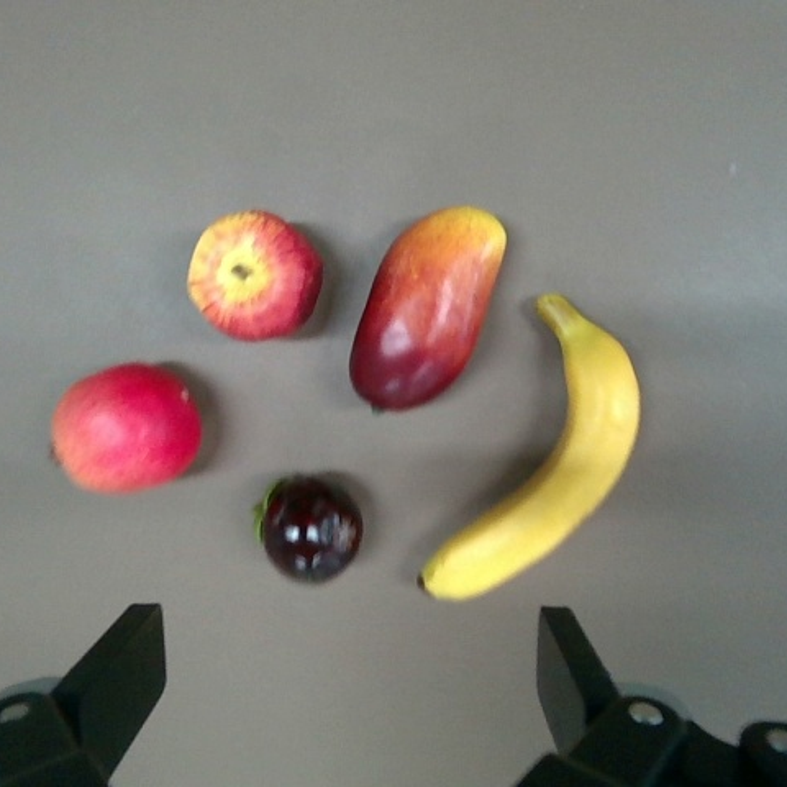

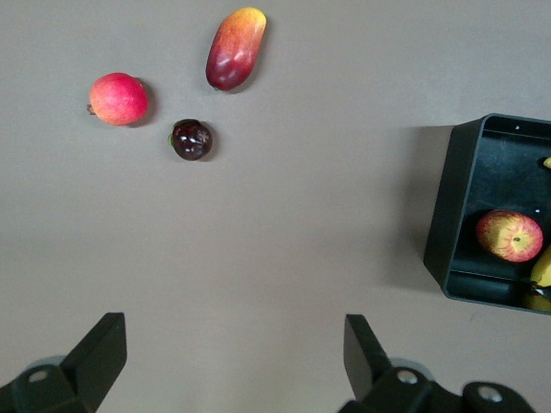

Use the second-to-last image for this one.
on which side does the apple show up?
left

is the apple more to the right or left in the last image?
right

